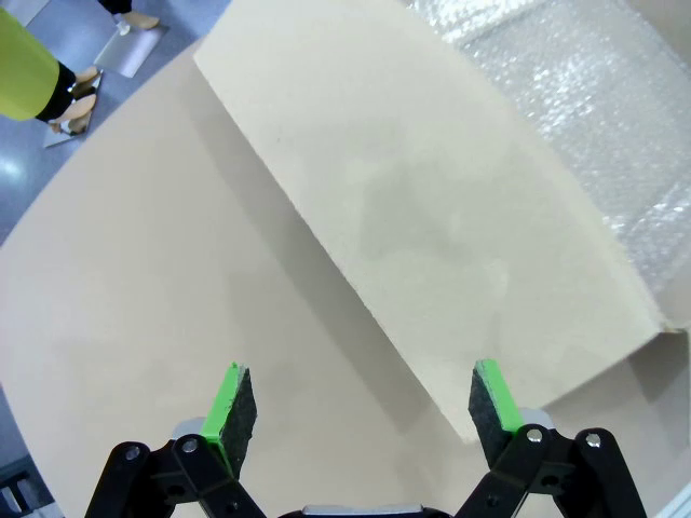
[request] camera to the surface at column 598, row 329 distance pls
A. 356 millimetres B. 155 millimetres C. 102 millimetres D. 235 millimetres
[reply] B. 155 millimetres
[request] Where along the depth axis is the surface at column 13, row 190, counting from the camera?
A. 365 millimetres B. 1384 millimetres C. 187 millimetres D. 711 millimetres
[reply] B. 1384 millimetres
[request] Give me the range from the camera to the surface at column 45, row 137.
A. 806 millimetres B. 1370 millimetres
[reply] B. 1370 millimetres
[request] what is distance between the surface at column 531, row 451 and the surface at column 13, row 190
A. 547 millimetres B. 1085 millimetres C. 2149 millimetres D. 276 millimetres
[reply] C. 2149 millimetres
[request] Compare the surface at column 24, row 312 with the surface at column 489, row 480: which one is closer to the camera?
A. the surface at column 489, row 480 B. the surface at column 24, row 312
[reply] A. the surface at column 489, row 480
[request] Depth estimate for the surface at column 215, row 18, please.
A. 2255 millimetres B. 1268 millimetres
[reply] B. 1268 millimetres
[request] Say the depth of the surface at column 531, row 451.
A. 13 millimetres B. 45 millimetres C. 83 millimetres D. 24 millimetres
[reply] C. 83 millimetres
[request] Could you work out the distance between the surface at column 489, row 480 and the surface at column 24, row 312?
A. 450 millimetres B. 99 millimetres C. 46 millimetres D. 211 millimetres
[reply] A. 450 millimetres
